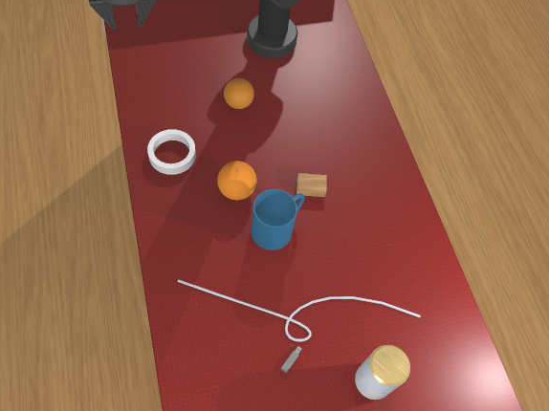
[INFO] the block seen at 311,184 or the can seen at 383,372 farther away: The block
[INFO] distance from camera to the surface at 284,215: 114.1 centimetres
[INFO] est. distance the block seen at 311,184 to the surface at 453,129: 111.0 centimetres
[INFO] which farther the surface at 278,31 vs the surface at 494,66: The surface at 494,66
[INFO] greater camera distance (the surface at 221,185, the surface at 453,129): The surface at 453,129
